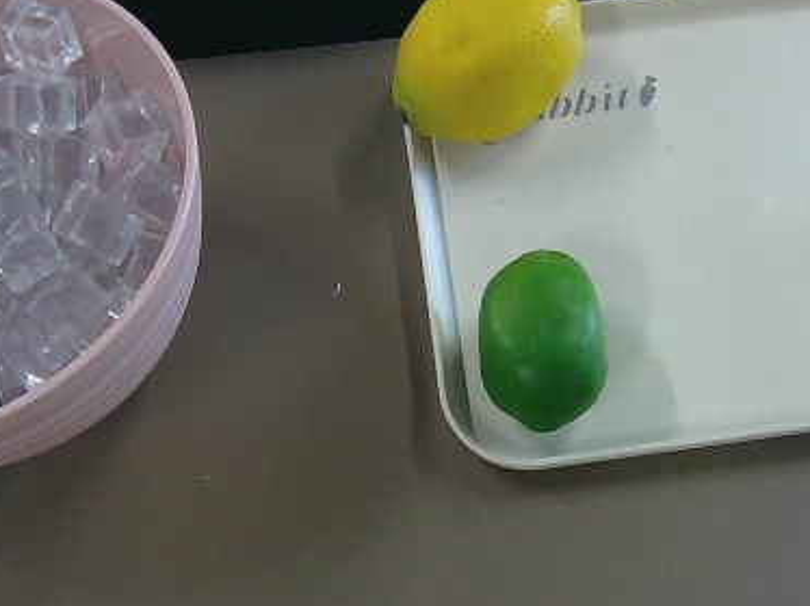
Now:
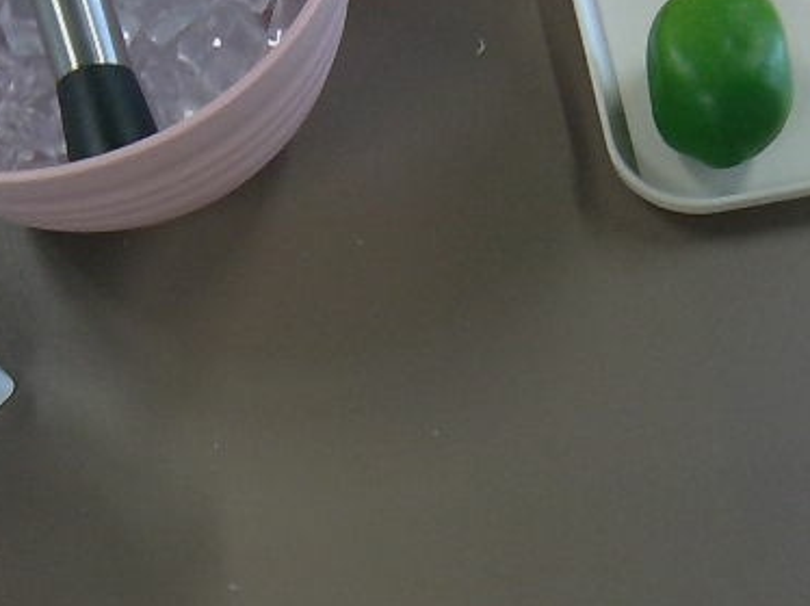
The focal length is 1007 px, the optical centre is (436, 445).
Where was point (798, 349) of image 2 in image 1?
[610, 604]
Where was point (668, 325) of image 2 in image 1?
[491, 574]
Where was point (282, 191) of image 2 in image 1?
[138, 421]
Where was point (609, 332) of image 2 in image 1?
[436, 578]
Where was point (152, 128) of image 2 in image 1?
out of view
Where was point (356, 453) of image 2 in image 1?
out of view
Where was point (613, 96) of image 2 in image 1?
[453, 347]
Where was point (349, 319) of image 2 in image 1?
[191, 553]
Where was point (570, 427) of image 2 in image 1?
out of view
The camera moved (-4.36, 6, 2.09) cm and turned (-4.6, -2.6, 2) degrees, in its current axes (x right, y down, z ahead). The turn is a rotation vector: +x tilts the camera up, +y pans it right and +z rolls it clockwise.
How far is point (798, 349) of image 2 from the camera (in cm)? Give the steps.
Same point in image 1: (610, 604)
Lens distortion: small
With the camera's turn undone = (610, 604) rotated by (4.6, 2.6, -2) degrees = (660, 516)
Shift in y = 516 - 349 = 167 px
Pixels from centre = 516 - 445 = 71 px
Depth = (focal length * move down - pixels from centre * move ahead) / shift = (1007 * 6 - 71 * 2.09) / 167 = (6042 - 148.39) / 167 = 5893.61 / 167 = 35.3 cm
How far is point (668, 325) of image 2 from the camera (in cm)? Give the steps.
Same point in image 1: (491, 574)
Lens distortion: small
With the camera's turn undone = (491, 574) rotated by (4.6, 2.6, -2) degrees = (540, 490)
Shift in y = 490 - 325 = 165 px
Pixels from centre = 490 - 445 = 45 px
Depth = (focal length * move down - pixels from centre * move ahead) / shift = (1007 * 6 - 45 * 2.09) / 165 = (6042 - 94.05) / 165 = 5947.95 / 165 = 36.0 cm
